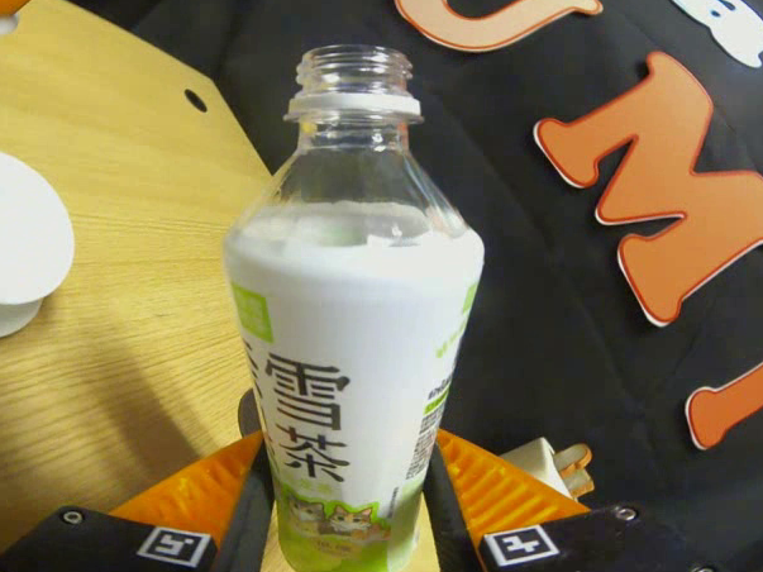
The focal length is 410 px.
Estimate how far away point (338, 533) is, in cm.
9.9
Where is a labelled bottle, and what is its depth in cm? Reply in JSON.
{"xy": [349, 251], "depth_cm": 7.2}
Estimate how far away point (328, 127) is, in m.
0.08
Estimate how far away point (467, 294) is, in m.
0.08
